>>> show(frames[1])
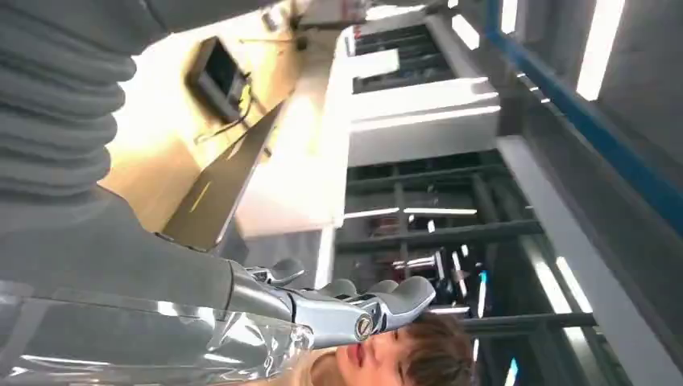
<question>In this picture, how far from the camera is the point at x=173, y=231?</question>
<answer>The depth is 20.3 inches.</answer>
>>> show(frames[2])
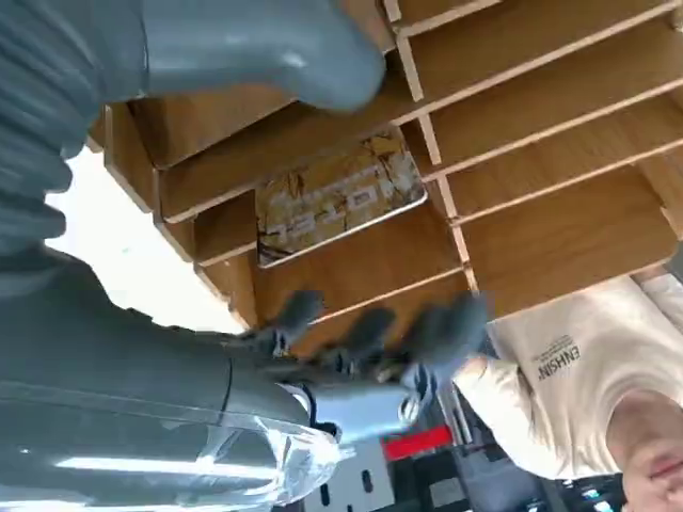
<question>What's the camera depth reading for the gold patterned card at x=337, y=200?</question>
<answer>Approximately 5.6 inches.</answer>
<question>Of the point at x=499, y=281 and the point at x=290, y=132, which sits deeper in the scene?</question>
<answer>The point at x=499, y=281, it's more distant.</answer>
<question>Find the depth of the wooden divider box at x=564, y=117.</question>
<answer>Roughly 6.2 inches from the viewpoint.</answer>
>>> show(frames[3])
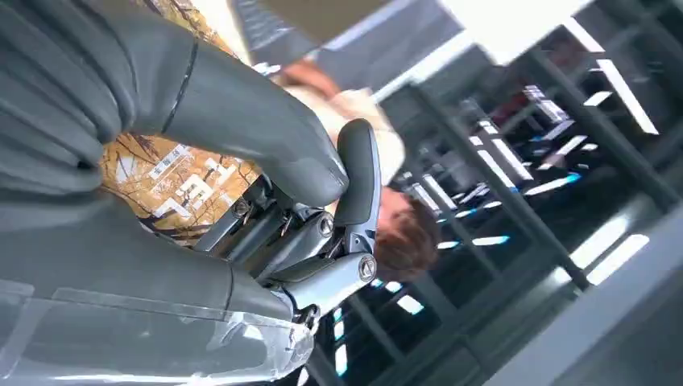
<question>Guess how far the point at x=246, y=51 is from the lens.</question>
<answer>It's 22.3 inches away.</answer>
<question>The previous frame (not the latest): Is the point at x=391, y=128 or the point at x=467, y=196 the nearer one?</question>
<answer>The point at x=391, y=128 is nearer.</answer>
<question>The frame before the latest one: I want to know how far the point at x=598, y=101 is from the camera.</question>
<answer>Depth: 6.1 inches.</answer>
